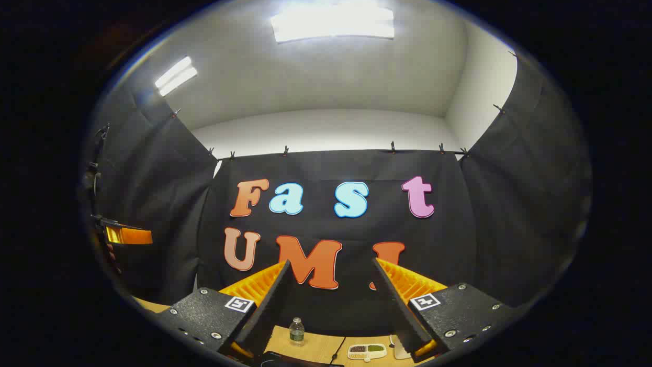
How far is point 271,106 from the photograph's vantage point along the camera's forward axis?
8.450 feet

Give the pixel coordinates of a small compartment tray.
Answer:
[367,351]

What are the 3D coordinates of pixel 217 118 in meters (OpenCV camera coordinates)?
(-2.216, -1.514, 2.672)

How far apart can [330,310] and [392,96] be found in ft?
9.921

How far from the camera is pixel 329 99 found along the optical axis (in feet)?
8.046

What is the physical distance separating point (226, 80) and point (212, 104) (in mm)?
695

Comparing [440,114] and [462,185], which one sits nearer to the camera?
[462,185]

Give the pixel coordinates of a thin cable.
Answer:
[341,342]

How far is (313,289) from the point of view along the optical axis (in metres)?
0.711

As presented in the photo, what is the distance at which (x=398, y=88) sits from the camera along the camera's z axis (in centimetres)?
205.3

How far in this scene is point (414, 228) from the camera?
0.789 meters

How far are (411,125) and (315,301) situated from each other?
2.701 m

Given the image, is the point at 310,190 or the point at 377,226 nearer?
the point at 377,226

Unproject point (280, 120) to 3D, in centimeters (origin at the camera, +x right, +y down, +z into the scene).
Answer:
(-76.0, -120.0, 255.7)

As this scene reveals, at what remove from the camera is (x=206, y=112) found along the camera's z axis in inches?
95.98

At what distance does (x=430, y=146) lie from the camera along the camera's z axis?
1981 mm

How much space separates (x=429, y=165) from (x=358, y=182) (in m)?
0.538

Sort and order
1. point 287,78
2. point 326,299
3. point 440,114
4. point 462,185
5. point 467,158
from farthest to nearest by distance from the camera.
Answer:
point 440,114 → point 287,78 → point 467,158 → point 462,185 → point 326,299

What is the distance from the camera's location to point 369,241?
2.650 feet

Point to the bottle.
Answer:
(297,331)
